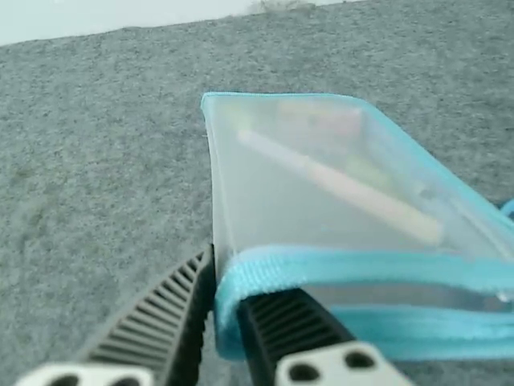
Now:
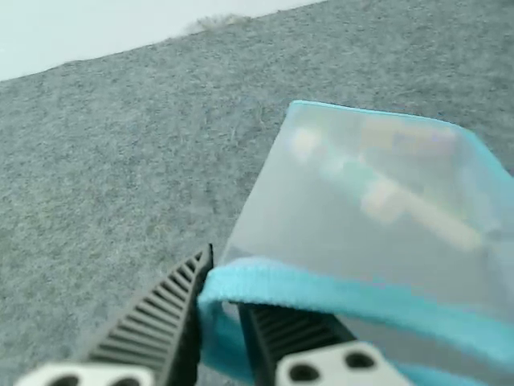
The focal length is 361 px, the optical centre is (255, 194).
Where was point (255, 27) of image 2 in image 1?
[319, 15]
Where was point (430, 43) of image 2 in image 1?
[502, 56]
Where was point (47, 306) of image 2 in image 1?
[90, 265]
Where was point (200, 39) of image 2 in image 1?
[260, 21]
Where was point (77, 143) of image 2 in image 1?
[130, 109]
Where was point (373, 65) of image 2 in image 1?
[440, 70]
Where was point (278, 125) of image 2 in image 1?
hidden
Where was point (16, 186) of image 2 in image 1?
[68, 142]
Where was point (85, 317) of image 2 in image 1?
[126, 280]
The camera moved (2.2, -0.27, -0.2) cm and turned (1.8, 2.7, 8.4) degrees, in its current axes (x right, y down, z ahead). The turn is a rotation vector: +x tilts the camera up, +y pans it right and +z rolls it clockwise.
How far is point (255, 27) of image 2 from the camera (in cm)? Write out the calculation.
Match in image 1: (319, 15)
Lens distortion: small
With the camera's turn undone = (319, 15) rotated by (-1.8, -2.7, -8.4) degrees = (275, 24)
Shift in x = 275 - 255 = 20 px
Pixels from centre = 275 - 255 = 20 px
Depth = (focal length * move right - pixels from centre * move ahead) / shift = (361 * 2.2 - 20 * (-0.2)) / 20 = (794.2 - (-4)) / 20 = 798.2 / 20 = 39.9 cm
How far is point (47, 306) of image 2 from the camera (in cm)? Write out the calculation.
Match in image 1: (90, 265)
Lens distortion: small
With the camera's turn undone = (90, 265) rotated by (-1.8, -2.7, -8.4) degrees = (81, 304)
Shift in x = 81 - 47 = 34 px
Pixels from centre = 81 - 255 = -174 px
Depth = (focal length * move right - pixels from centre * move ahead) / shift = (361 * 2.2 - (-174) * (-0.2)) / 34 = (794.2 - 34.8) / 34 = 759.4 / 34 = 22.3 cm
